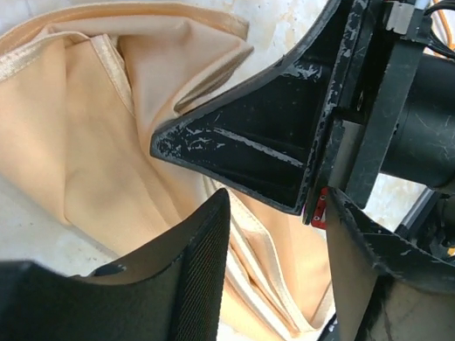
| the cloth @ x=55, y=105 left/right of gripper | Left |
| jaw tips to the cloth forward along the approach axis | 5.0 centimeters |
